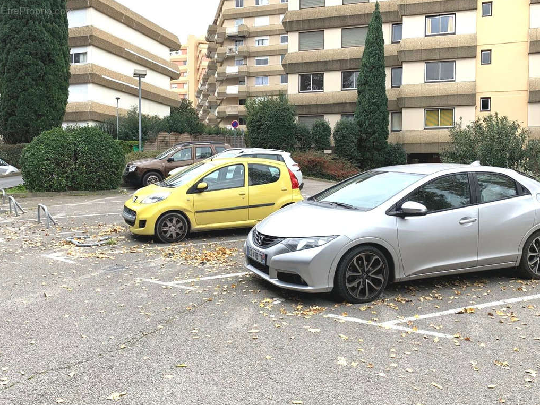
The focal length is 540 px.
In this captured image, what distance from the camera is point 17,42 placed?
26788 millimetres

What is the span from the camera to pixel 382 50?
32.8 metres

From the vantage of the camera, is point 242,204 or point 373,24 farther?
point 373,24

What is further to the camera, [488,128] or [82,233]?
[488,128]

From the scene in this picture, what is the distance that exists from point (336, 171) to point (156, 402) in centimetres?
2476

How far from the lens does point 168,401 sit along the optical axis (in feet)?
12.2

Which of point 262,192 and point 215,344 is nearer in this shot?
point 215,344

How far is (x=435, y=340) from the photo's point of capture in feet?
16.3

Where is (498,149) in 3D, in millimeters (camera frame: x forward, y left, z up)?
(22009, -9282, 2154)

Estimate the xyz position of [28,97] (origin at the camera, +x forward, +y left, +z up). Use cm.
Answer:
(2709, 1216, 527)

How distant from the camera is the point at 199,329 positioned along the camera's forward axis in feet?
17.1

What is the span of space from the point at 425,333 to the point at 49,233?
8.35 metres

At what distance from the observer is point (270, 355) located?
15.0 feet

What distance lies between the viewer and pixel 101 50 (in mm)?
42331

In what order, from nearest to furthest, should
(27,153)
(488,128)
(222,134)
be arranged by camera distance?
(27,153)
(488,128)
(222,134)

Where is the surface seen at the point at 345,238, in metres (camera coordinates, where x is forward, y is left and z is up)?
(5.87, -0.82, -0.39)

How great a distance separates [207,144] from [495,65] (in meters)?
20.3

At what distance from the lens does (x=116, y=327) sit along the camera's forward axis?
5.28 meters

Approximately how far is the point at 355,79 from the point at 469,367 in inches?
1304

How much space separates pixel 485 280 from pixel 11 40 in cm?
2695

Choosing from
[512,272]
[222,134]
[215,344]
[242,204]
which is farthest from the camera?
[222,134]

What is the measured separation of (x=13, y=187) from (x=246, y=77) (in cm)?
4968

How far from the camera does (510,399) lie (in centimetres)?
381
